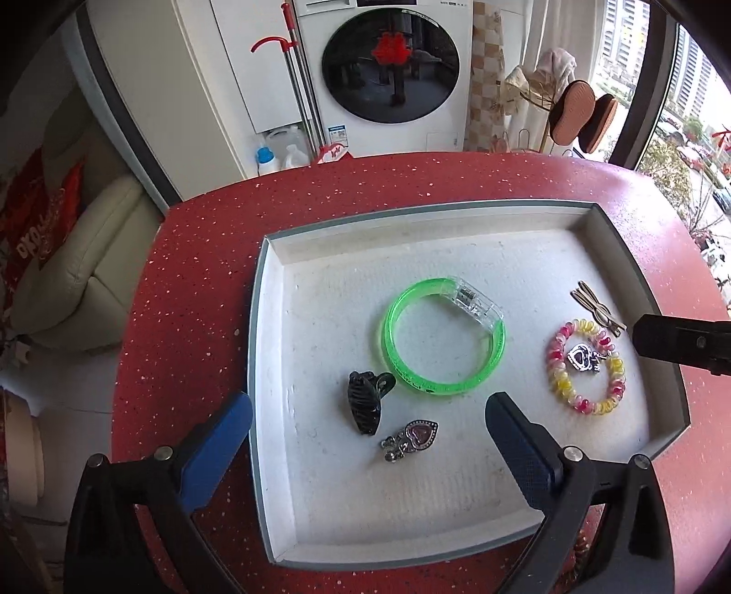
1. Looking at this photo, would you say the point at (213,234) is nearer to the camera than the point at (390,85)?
yep
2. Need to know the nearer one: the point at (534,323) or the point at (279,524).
It's the point at (279,524).
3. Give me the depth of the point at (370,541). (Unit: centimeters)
That's 12.0 centimetres.
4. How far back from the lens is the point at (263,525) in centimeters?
It's roughly 10.2 centimetres from the lens.
